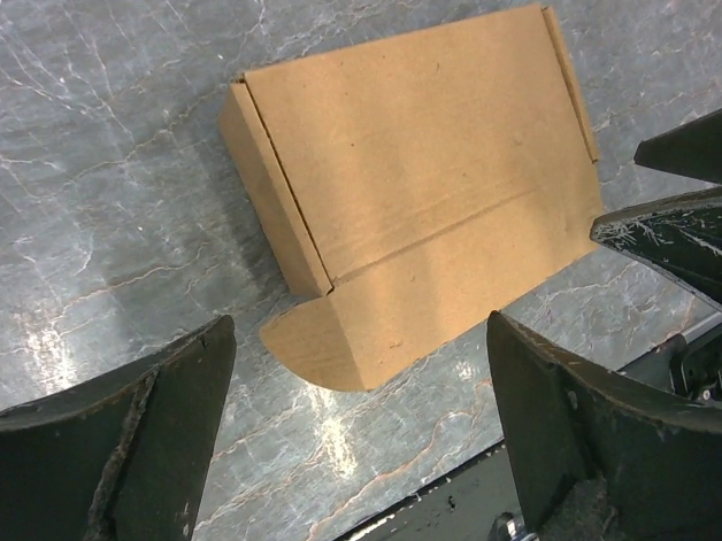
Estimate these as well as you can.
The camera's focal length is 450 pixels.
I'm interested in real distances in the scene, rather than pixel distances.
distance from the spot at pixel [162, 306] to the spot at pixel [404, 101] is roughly 143 mm
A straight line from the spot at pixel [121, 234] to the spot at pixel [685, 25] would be 472 mm long.
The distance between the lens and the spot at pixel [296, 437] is 229 mm.
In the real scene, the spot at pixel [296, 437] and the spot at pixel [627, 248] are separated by 188 mm, point to point.
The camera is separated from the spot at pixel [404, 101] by 201 mm.
